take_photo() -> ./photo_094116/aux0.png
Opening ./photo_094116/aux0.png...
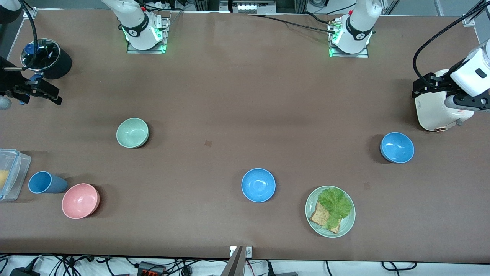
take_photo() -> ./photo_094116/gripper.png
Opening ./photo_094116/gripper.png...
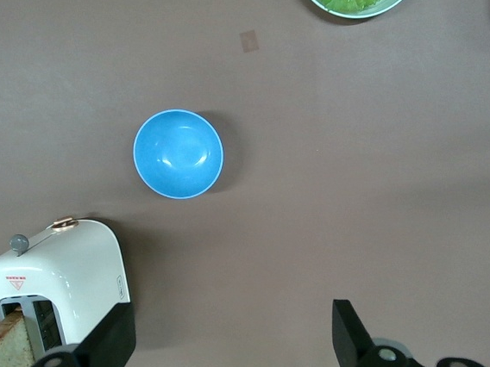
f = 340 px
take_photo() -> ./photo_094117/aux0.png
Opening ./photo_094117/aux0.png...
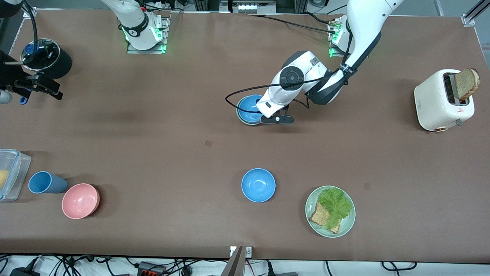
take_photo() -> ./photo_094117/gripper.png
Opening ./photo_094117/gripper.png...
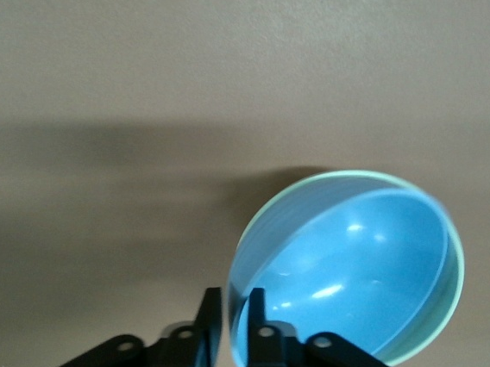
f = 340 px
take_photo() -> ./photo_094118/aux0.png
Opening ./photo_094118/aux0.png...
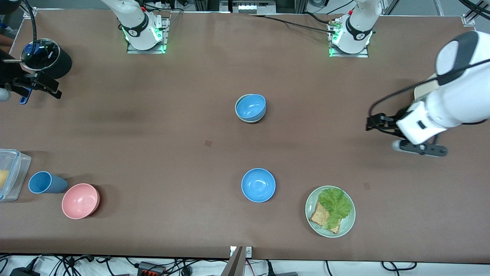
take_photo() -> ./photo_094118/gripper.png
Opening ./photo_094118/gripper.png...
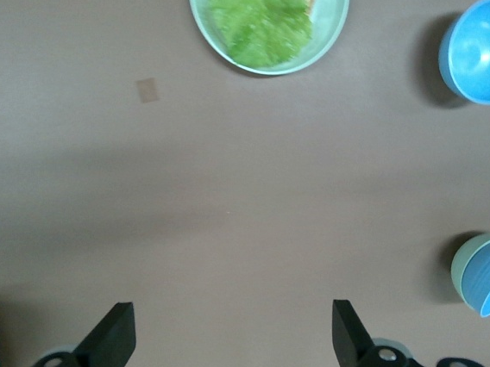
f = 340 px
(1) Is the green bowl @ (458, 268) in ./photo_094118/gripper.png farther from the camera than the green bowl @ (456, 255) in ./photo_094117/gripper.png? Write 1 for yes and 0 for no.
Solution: 1
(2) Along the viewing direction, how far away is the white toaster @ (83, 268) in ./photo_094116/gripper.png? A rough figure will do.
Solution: 19 in.
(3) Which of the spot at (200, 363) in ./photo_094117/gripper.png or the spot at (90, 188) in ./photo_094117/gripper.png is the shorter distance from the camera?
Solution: The spot at (200, 363) in ./photo_094117/gripper.png.
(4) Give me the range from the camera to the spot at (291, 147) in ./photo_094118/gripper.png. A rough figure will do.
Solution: 19 in.
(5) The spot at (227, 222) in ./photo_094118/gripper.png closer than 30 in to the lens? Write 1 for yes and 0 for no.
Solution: 1
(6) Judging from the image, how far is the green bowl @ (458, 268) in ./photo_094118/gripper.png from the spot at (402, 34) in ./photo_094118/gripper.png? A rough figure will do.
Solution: 14 in.
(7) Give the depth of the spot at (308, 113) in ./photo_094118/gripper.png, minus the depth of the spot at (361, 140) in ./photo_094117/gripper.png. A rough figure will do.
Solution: 10 in.
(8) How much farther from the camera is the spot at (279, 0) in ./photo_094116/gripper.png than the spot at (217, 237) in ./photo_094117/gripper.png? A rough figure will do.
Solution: 10 in.
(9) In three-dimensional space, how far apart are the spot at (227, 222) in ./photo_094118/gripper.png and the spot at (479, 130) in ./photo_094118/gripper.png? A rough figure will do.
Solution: 16 in.
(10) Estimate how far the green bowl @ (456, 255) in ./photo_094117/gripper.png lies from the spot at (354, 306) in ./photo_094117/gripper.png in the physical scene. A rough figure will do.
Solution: 3 in.
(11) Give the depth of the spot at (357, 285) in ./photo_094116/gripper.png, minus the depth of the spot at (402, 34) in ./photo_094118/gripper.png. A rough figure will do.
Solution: 5 in.
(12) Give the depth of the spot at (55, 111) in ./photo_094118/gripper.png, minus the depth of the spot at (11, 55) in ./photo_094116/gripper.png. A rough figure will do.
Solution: -4 in.
